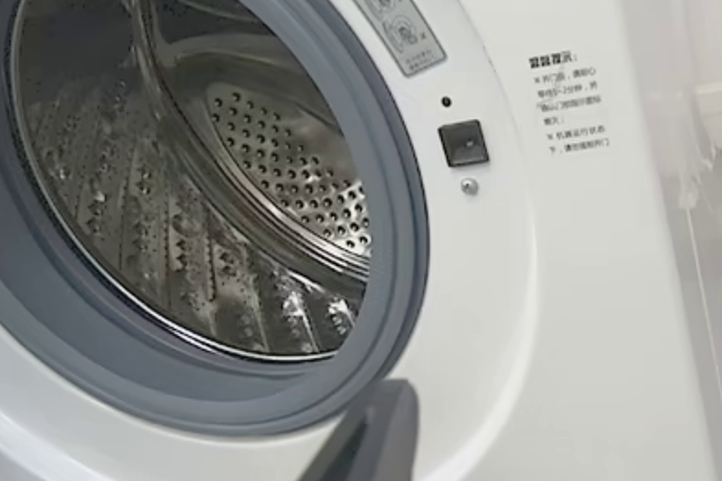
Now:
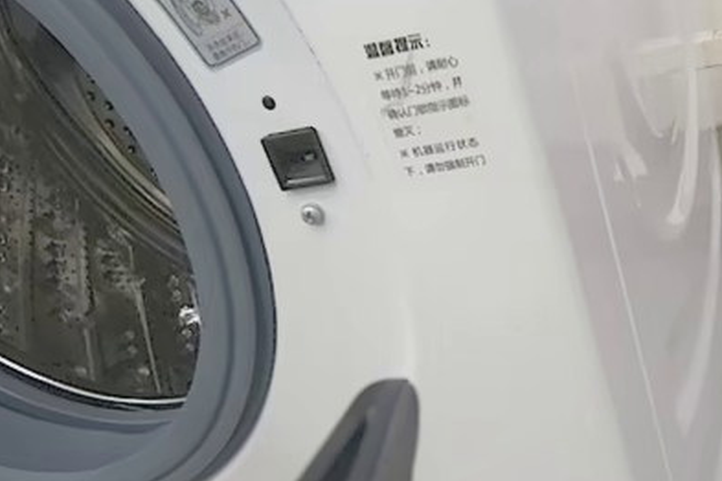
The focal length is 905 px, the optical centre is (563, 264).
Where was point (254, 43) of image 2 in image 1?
[441, 57]
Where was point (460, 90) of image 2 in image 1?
[595, 91]
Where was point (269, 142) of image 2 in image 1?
[443, 131]
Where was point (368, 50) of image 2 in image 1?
[531, 62]
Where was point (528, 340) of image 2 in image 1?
[628, 281]
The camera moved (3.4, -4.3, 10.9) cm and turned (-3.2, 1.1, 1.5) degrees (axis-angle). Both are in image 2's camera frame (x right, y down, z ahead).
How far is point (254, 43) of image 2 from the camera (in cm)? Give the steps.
Same point in image 1: (441, 57)
Lens distortion: small
With the camera's turn undone = (441, 57) rotated by (3.2, -1.1, -1.5) degrees = (415, 6)
Shift in x = 415 − 254 = 161 px
Pixels from centre = 415 − 563 = -148 px
Depth = (focal length × move right − pixels from centre × move ahead) / shift = (905 × 3.4 − (-148) × 10.9) / 161 = (3077 − (-1613.2)) / 161 = 4690.2 / 161 = 29.1 cm
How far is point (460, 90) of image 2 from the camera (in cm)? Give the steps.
Same point in image 1: (595, 91)
Lens distortion: small
With the camera's turn undone = (595, 91) rotated by (3.2, -1.1, -1.5) degrees = (573, 38)
Shift in x = 573 − 460 = 113 px
Pixels from centre = 573 − 563 = 10 px
Depth = (focal length × move right − pixels from centre × move ahead) / shift = (905 × 3.4 − 10 × 10.9) / 113 = (3077 − 109) / 113 = 2968 / 113 = 26.3 cm
